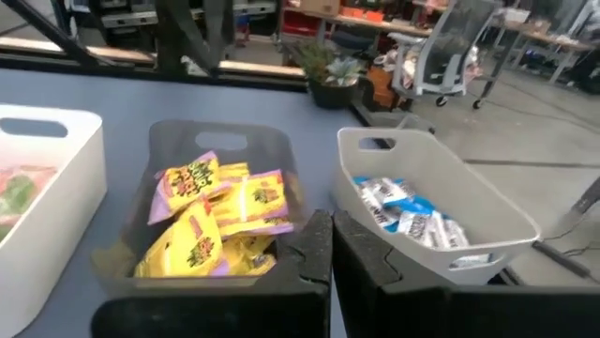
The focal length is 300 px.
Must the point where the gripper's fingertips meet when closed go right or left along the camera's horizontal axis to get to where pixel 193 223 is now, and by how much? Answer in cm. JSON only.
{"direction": "left", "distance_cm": 9.5}

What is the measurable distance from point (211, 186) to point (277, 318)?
25.6 cm

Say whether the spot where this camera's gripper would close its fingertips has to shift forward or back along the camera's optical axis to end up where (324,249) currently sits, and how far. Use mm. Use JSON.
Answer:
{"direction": "back", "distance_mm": 34}

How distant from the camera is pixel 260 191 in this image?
0.287 m

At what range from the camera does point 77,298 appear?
0.231m

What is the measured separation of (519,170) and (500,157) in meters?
0.165

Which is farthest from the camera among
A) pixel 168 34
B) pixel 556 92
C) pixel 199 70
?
pixel 556 92

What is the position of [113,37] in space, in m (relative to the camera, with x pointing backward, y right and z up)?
(-0.299, -0.186, 0.133)

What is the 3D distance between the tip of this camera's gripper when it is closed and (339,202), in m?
0.242

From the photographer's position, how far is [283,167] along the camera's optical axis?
0.322 meters

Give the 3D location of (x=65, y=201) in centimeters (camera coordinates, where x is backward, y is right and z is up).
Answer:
(-23.0, -18.0, -2.2)

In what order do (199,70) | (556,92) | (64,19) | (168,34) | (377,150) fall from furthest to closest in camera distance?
(556,92)
(64,19)
(199,70)
(377,150)
(168,34)

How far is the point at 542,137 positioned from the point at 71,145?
3.563m

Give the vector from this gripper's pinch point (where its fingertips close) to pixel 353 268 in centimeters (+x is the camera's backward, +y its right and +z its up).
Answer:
(3.6, 0.2, -0.4)

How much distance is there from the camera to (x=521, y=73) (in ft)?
13.685

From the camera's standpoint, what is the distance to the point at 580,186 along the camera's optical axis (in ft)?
7.237

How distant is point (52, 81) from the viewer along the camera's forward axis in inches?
19.73

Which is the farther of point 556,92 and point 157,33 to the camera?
point 556,92

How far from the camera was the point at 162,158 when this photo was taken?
0.311m

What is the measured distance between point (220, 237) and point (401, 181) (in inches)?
10.28

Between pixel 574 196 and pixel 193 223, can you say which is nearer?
pixel 193 223

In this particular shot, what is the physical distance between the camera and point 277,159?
34.2cm

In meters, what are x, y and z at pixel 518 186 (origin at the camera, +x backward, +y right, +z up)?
(-2.062, 1.472, -0.094)

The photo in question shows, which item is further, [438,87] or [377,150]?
[438,87]

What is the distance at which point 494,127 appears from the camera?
2.846m

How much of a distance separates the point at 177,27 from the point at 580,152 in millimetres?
3533

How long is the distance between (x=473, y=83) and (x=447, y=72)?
1831 millimetres
